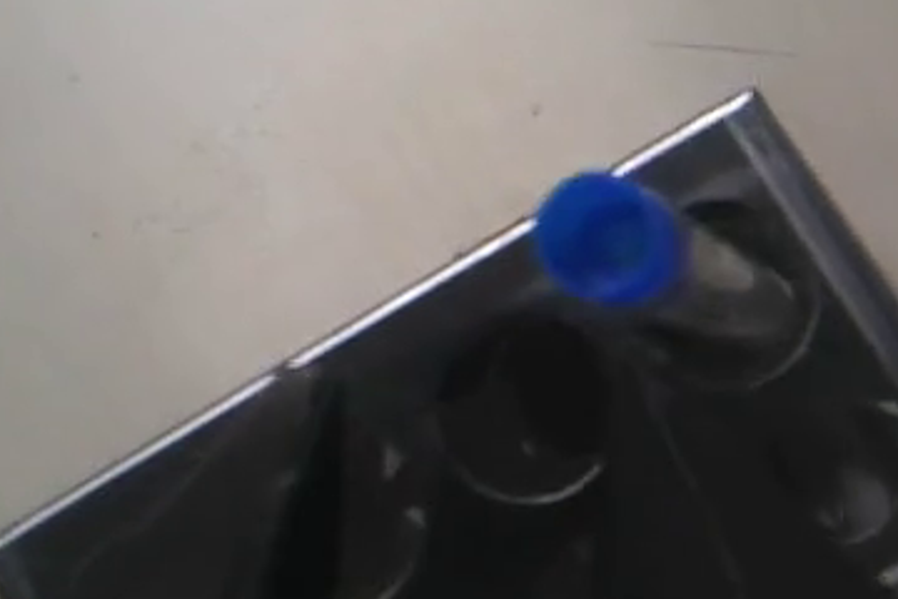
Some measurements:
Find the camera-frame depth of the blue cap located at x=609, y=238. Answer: 11.1 cm
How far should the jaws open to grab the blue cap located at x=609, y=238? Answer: 1.3 cm
